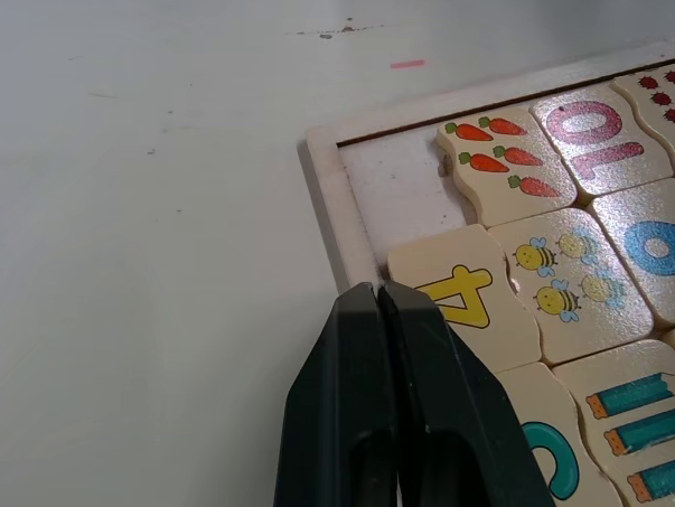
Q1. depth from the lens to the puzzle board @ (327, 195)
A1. approximately 5.0 in

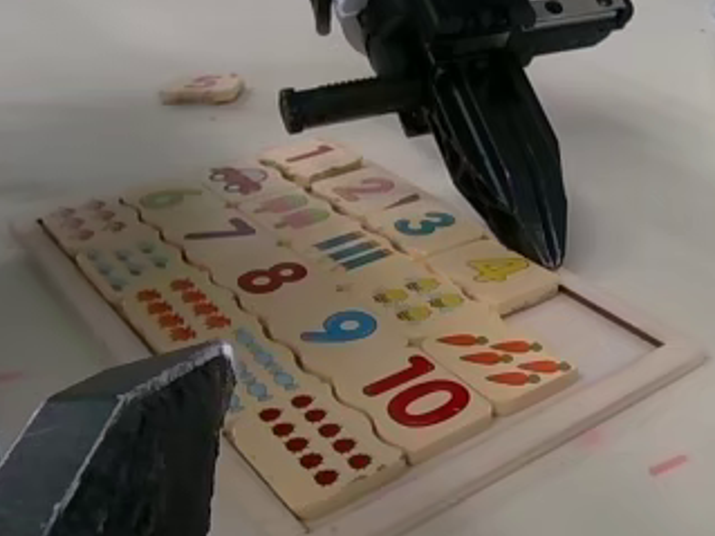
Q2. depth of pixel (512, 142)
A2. approximately 11.0 in

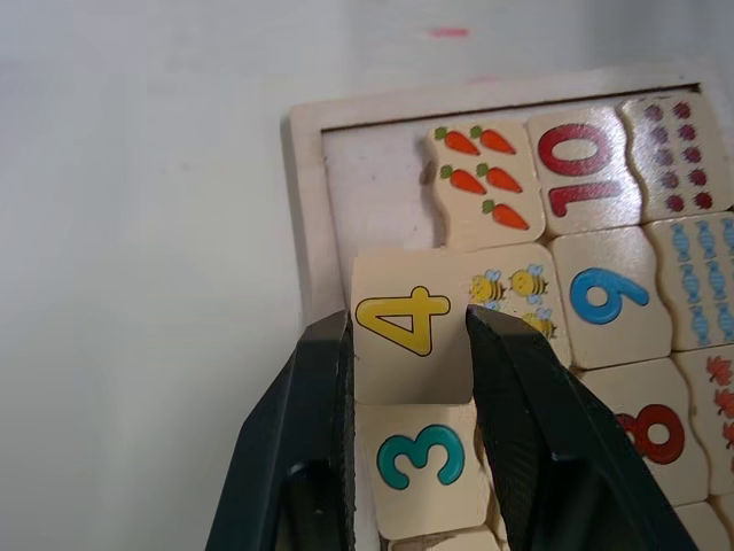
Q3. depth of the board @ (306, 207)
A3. approximately 5.0 in

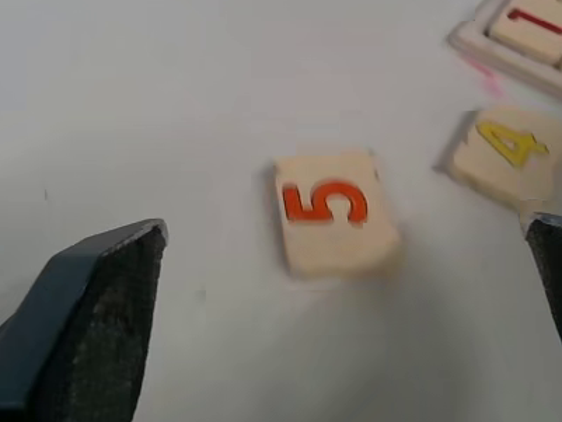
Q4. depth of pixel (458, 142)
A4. approximately 6.5 in

